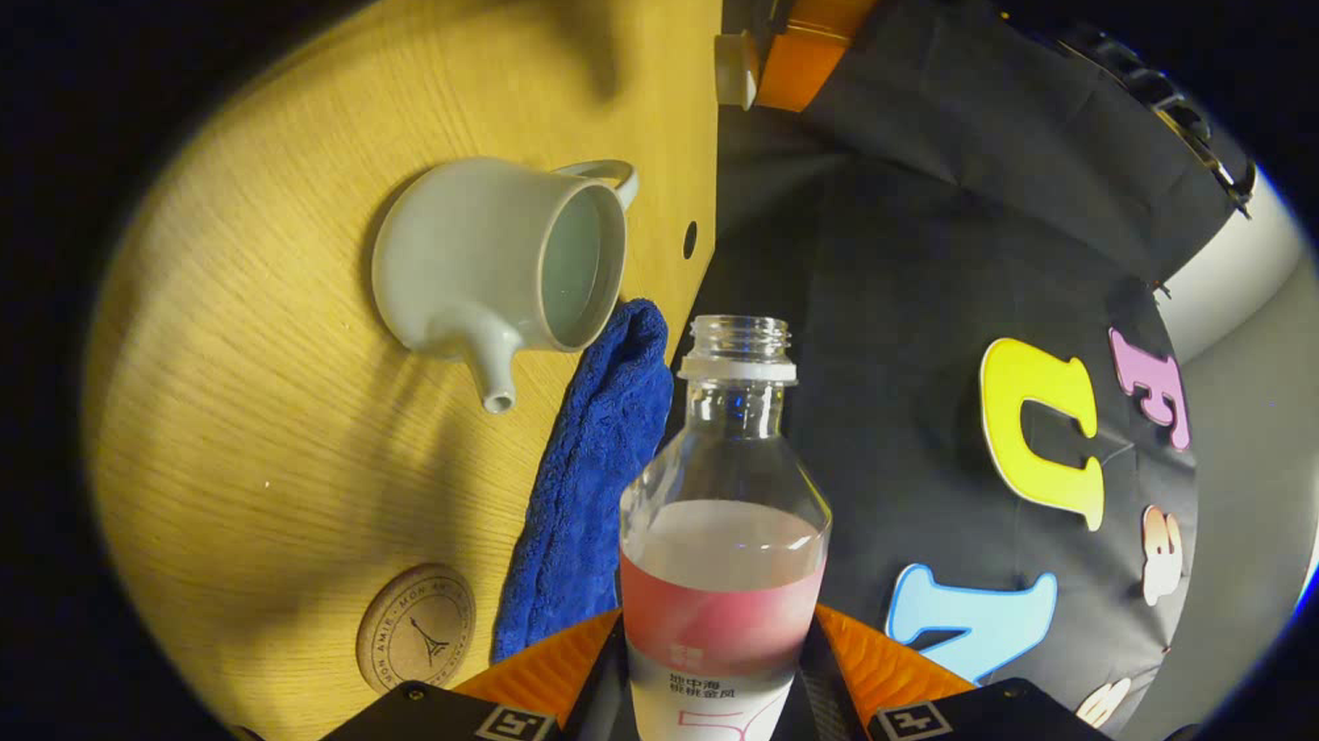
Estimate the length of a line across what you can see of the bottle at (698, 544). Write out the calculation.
Physical size: about 4.9 cm
Edge pixels: (620, 544), (827, 544)
Size in pixels = 827 - 620 = 207 px
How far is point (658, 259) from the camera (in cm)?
40.2
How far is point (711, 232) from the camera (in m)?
0.61
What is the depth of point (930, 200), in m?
0.55
